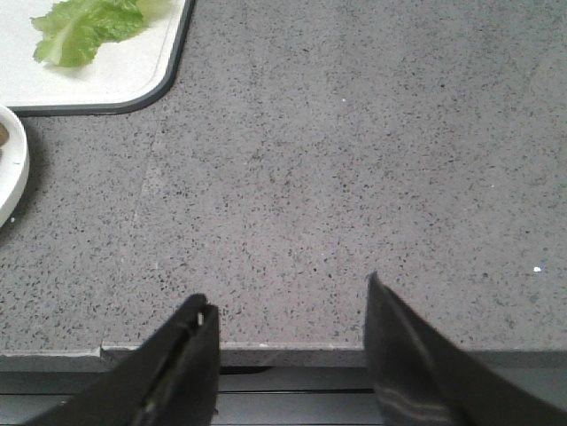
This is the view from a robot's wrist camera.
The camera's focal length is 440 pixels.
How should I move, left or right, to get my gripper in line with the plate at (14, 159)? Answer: To line up with the plate at (14, 159), the gripper must shift left.
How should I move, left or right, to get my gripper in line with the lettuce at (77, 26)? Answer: To line up with the lettuce at (77, 26), the gripper must shift left.
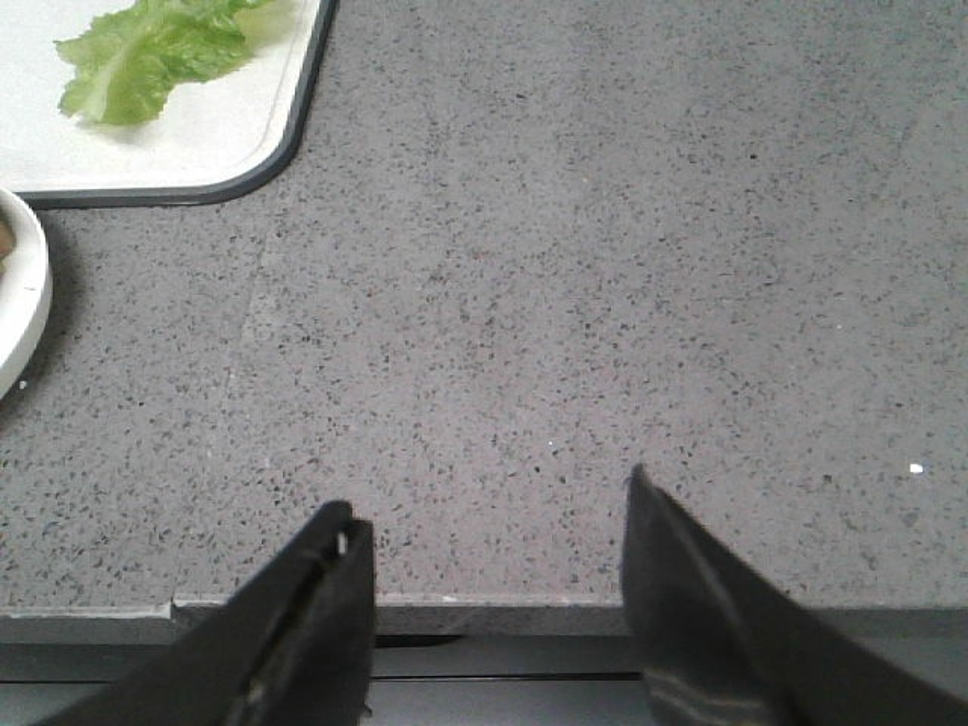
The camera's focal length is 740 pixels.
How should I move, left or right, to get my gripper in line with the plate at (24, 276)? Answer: To line up with the plate at (24, 276), the gripper must shift left.
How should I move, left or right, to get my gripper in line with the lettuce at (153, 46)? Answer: To line up with the lettuce at (153, 46), the gripper must shift left.
